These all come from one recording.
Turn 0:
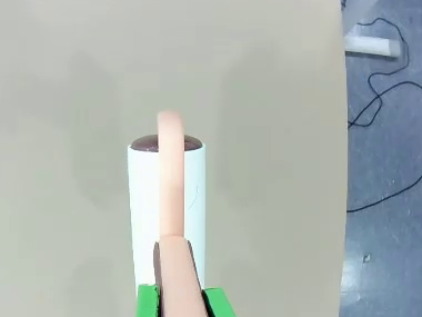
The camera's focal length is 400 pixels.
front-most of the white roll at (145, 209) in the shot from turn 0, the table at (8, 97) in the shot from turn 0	The white roll.
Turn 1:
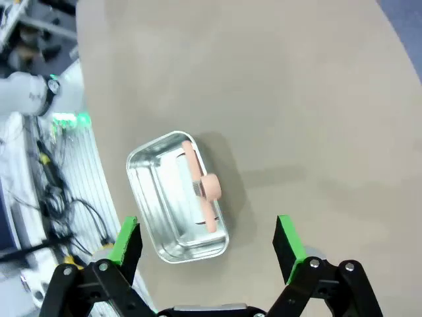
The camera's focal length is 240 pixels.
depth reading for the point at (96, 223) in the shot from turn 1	68 cm.
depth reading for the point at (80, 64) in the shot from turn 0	41 cm.
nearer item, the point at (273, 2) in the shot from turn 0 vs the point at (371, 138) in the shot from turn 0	The point at (273, 2) in the shot from turn 0.
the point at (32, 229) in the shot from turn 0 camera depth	40 cm.
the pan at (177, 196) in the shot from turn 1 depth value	40 cm.
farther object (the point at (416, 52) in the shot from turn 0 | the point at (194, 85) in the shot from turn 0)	The point at (416, 52) in the shot from turn 0.
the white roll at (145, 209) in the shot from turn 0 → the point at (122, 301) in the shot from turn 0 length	24 cm.
